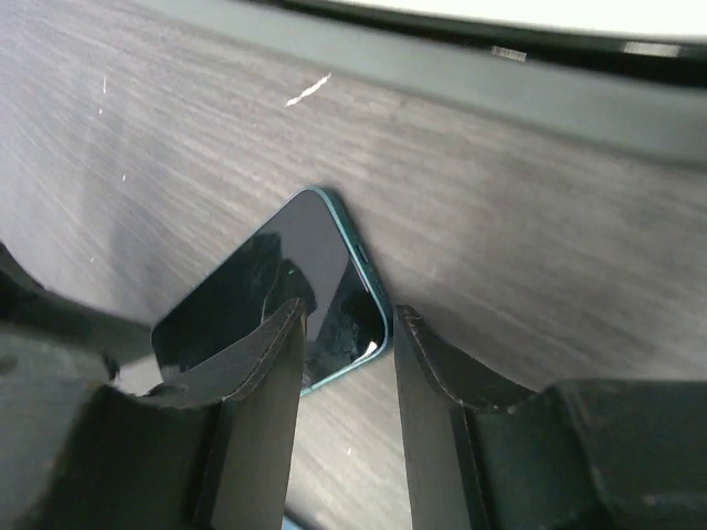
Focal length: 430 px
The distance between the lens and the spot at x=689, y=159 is 4 inches.
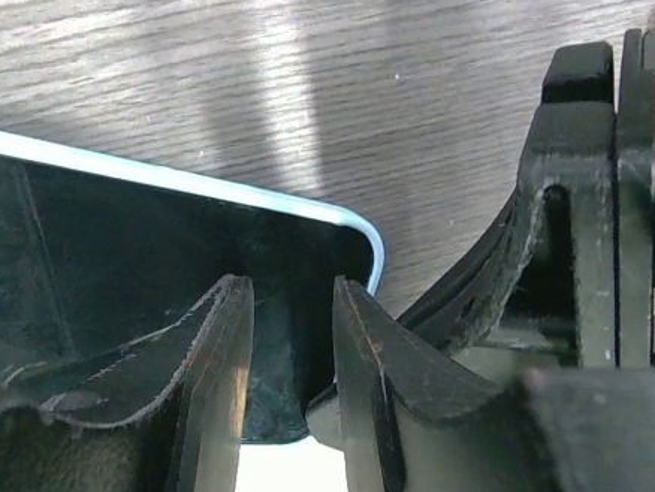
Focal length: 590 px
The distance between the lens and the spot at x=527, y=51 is 7 inches.
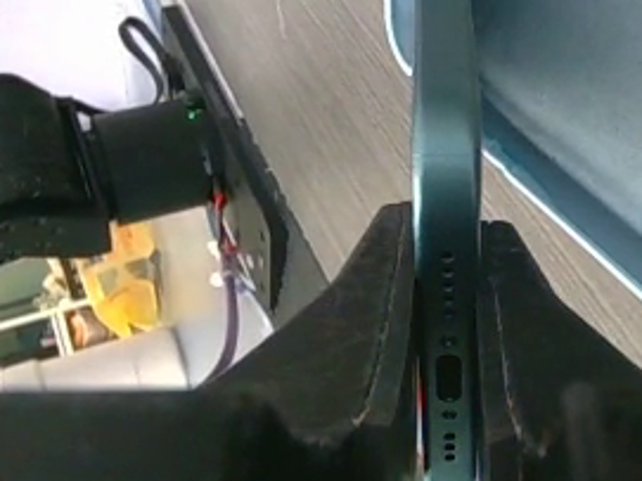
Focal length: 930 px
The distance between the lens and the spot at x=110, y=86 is 34 inches.
